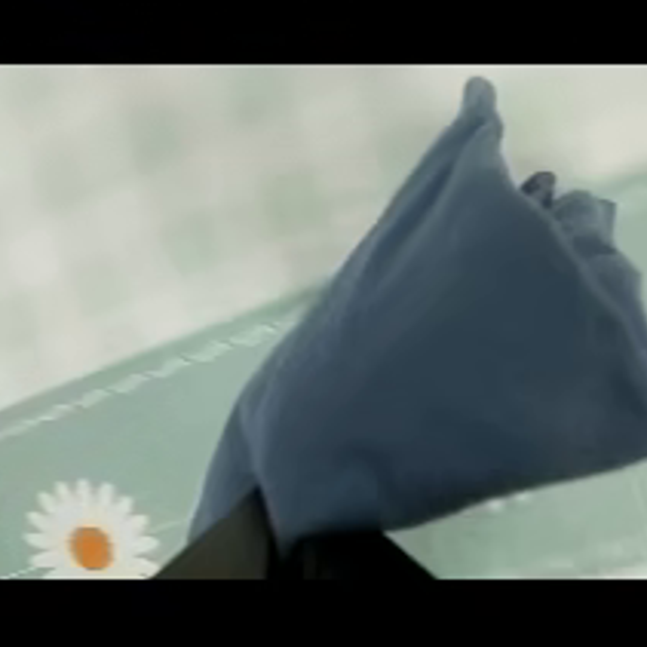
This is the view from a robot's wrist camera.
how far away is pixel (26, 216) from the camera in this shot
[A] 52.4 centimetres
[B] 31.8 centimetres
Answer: A
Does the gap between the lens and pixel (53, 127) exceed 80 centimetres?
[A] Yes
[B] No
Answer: B
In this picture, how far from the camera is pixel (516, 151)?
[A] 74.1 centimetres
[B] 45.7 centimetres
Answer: B
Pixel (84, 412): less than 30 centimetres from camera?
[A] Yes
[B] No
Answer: B
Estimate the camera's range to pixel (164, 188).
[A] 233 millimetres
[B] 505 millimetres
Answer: B
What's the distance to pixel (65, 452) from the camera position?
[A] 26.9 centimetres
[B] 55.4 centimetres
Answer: B
